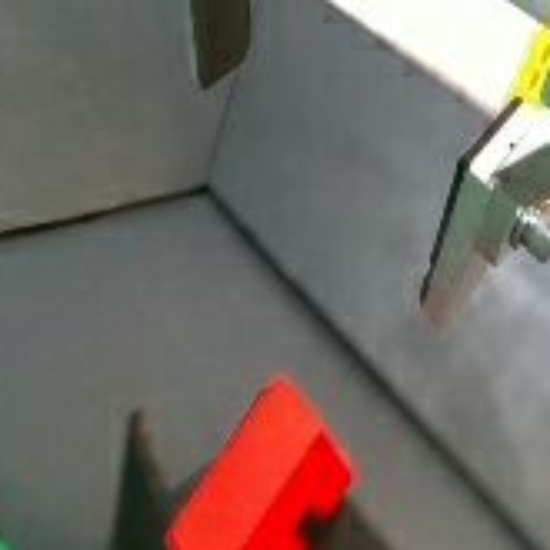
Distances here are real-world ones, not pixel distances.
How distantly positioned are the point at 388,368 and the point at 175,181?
236 millimetres

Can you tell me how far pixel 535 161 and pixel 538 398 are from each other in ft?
1.074

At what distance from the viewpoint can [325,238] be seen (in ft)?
1.528

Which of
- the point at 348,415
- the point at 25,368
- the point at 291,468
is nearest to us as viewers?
the point at 291,468

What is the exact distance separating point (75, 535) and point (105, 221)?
0.227 m

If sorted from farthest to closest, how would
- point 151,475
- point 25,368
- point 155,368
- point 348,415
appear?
1. point 348,415
2. point 155,368
3. point 25,368
4. point 151,475

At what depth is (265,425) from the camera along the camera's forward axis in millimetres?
201

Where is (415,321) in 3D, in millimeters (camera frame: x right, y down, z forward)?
(113, 28, 420)

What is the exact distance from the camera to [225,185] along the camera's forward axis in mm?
516

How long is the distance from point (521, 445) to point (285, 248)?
226 mm

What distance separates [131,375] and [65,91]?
19.5 cm

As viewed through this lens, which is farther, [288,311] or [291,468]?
[288,311]

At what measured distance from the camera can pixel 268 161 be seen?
20.03 inches

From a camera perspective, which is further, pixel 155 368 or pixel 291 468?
pixel 155 368

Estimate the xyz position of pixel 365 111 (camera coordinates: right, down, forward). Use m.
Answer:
(0.086, -0.117, 0.496)

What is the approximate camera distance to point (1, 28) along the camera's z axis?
397mm

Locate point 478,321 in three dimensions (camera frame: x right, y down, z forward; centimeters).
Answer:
(16.0, 2.8, 40.7)

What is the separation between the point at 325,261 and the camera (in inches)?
18.07

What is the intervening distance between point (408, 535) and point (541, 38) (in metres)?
0.360

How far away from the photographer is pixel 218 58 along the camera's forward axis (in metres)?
0.159

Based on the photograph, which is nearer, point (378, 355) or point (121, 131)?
point (378, 355)

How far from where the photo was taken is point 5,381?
1.045 ft

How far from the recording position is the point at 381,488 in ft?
1.167
